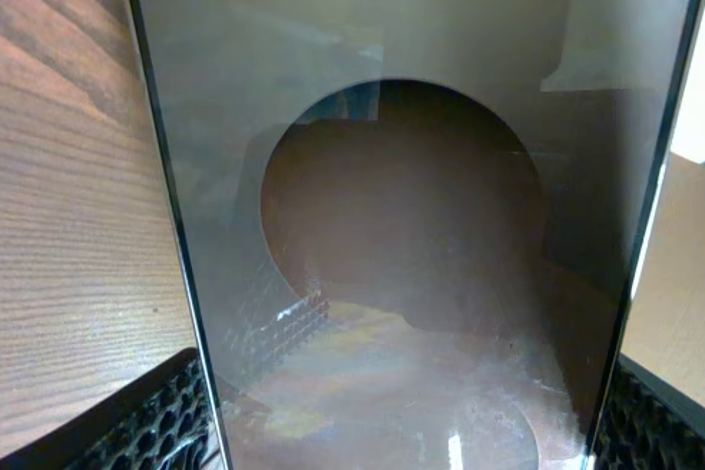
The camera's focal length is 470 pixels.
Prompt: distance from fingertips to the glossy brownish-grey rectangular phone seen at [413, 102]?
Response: 2.2 in.

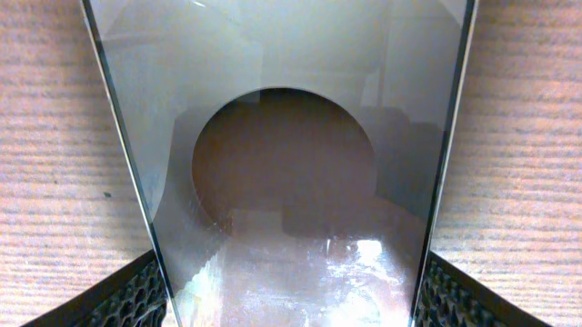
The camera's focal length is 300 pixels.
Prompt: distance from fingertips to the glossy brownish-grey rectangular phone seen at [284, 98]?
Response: 2.2 in.

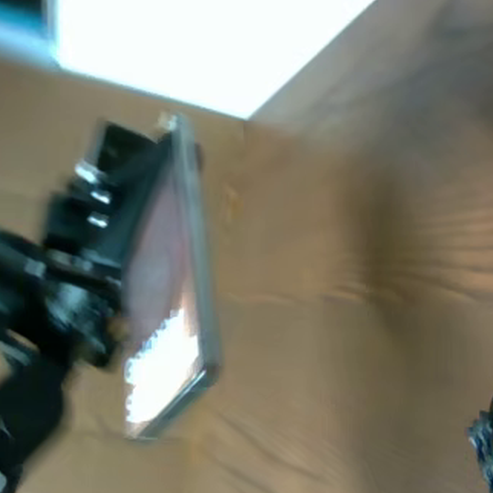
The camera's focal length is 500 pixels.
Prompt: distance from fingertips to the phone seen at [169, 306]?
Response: 5.1 in.

